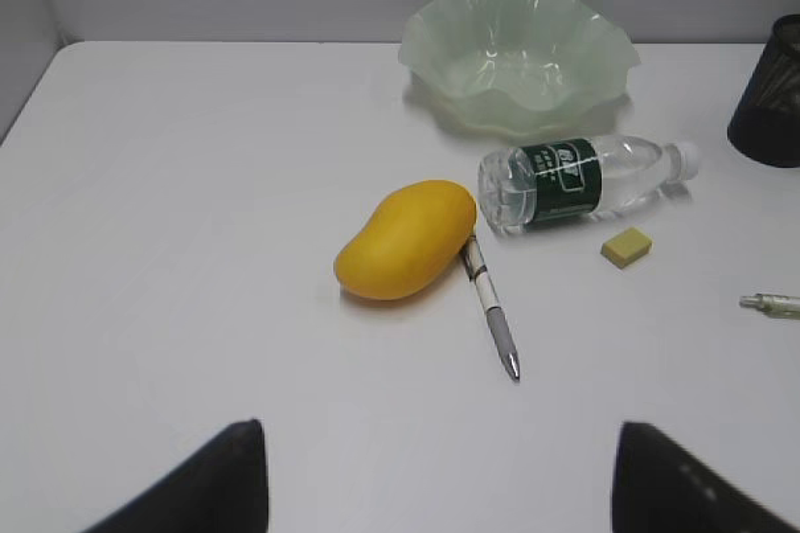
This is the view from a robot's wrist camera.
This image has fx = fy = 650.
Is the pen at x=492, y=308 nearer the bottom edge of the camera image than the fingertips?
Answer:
no
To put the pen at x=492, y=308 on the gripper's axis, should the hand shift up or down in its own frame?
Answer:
down
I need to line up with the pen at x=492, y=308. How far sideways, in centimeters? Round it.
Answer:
right: 4 cm
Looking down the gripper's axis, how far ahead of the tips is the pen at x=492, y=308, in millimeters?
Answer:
311 mm
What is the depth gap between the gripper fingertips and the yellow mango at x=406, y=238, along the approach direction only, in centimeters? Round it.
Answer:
31 cm
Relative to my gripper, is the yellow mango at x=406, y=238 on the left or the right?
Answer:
left
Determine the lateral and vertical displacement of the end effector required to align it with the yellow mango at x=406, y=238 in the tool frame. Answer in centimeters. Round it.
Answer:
left: 2 cm, down: 5 cm
